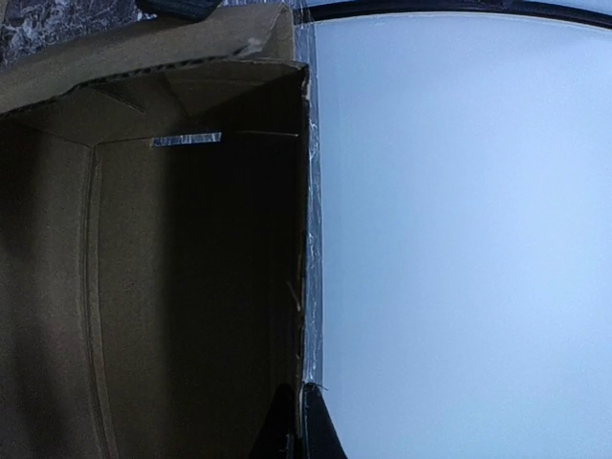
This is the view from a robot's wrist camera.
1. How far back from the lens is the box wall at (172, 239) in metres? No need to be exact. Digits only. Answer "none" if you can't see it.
0.14
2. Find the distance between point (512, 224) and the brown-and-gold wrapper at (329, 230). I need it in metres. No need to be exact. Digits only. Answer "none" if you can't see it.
none
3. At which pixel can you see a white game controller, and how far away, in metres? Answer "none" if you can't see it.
none
